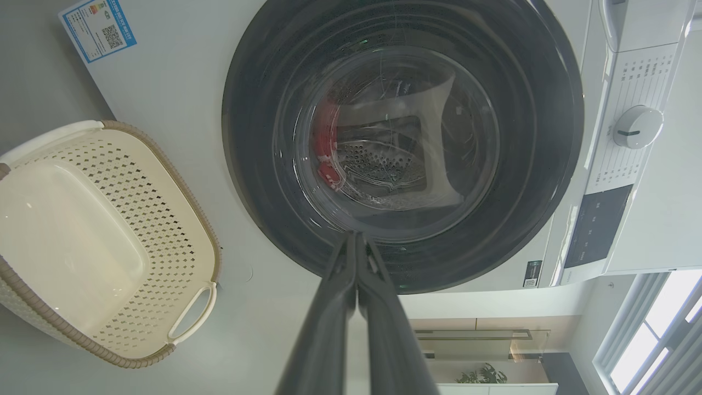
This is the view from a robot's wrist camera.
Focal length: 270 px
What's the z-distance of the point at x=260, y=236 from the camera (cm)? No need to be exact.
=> 42 cm.
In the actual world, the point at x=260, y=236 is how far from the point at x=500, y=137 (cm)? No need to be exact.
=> 36 cm.
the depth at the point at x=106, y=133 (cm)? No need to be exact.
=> 28 cm.
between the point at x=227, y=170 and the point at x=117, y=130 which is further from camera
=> The point at x=227, y=170.
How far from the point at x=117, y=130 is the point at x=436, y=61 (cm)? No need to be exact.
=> 36 cm.
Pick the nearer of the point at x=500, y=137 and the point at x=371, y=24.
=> The point at x=371, y=24.
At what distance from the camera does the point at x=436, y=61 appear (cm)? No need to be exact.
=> 29 cm.
